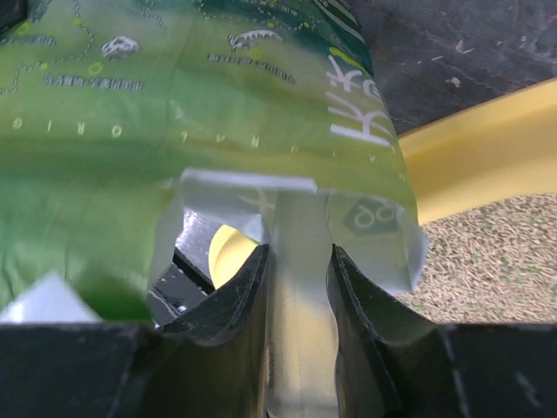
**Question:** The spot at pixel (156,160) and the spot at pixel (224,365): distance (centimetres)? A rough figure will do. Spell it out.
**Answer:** Ten centimetres.

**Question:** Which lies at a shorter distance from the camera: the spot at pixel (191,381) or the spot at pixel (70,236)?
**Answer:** The spot at pixel (191,381).

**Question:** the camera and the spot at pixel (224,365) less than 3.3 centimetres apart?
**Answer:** Nope.

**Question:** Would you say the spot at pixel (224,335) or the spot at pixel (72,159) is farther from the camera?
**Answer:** The spot at pixel (72,159).

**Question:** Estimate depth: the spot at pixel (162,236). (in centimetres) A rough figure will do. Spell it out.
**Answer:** Thirteen centimetres.

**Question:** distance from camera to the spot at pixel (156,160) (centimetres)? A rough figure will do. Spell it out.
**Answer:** Fourteen centimetres.

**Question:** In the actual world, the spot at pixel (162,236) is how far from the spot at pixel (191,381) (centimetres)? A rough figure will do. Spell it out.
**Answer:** Nine centimetres.

